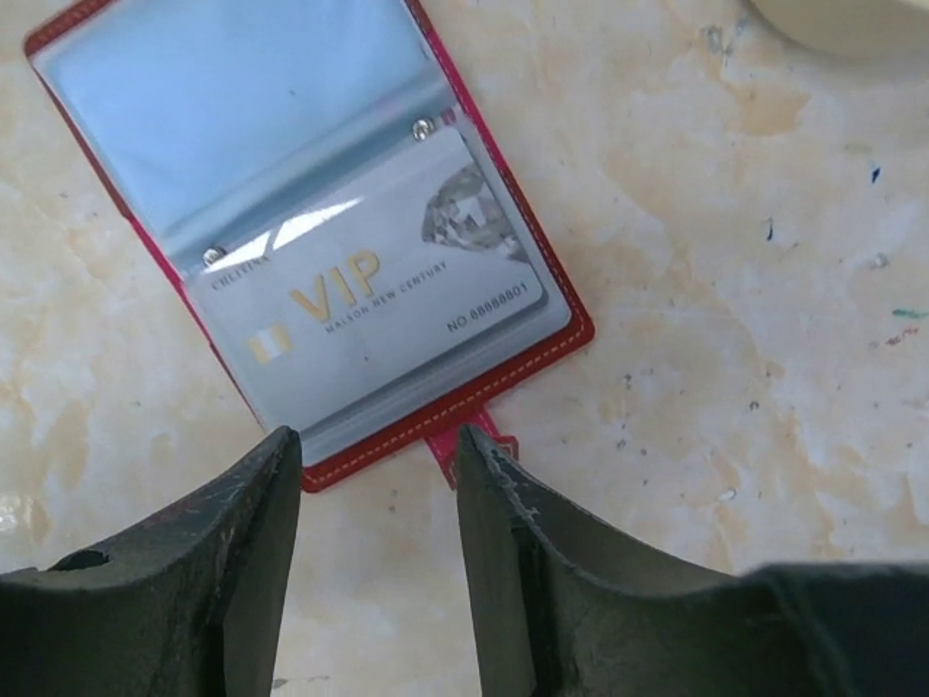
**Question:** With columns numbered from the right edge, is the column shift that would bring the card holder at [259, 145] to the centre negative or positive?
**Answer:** negative

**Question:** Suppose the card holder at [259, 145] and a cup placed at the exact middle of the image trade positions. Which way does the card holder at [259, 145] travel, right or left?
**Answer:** right

